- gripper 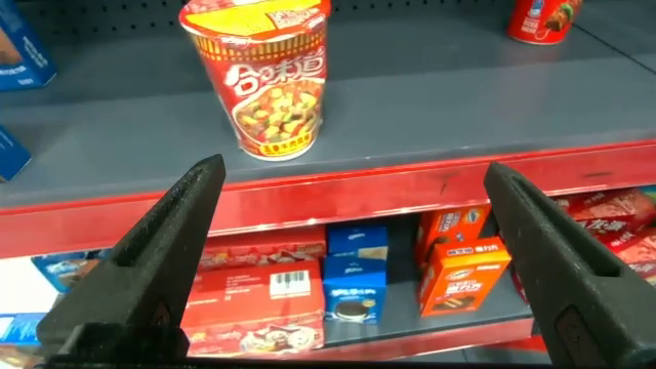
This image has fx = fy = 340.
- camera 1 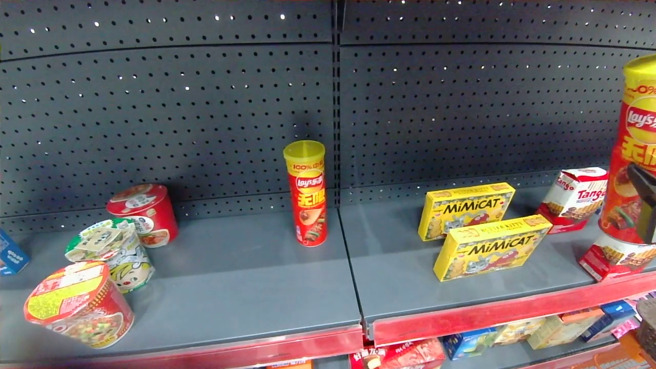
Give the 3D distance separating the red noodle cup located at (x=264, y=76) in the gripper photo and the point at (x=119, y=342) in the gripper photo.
Straight line: 189 mm.
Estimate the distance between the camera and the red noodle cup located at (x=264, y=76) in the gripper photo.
The red noodle cup located at (x=264, y=76) in the gripper photo sits about 221 mm away.
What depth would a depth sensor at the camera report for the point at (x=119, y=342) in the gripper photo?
The depth is 64 mm.
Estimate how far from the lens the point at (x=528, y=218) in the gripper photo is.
The depth is 95 mm.
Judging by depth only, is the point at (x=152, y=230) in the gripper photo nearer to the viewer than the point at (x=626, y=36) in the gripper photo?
yes
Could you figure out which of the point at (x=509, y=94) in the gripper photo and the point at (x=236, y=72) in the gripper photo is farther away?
The point at (x=509, y=94) in the gripper photo.
